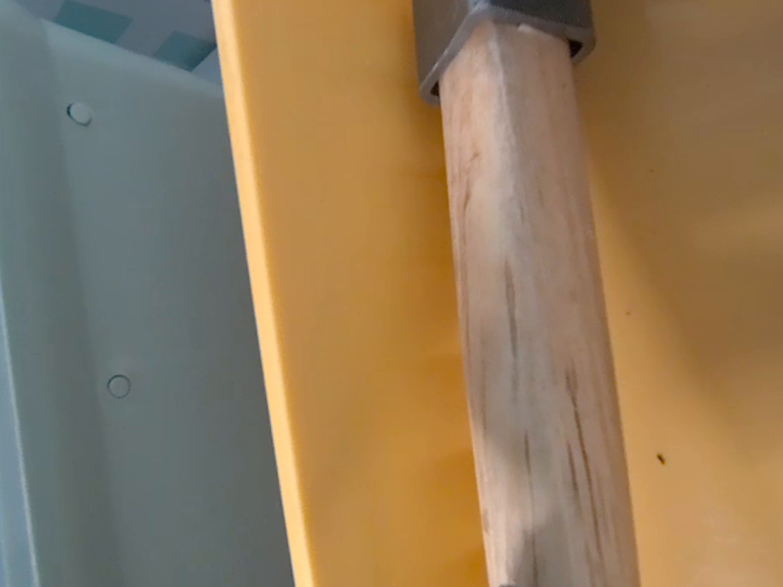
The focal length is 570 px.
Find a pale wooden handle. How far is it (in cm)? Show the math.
Position in the image: (556, 513)
Endpoints: (471, 423), (617, 405)
Apparent size = √((617 - 471)² + (423 - 405)²) = 147 px
Real size ≈ 2.6 cm
Depth = focal length · real size / apparent size = 570 · 2.6 / 147 = 10.1 cm
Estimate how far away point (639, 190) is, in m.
0.130
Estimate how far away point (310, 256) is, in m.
0.123
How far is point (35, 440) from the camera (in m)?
0.133
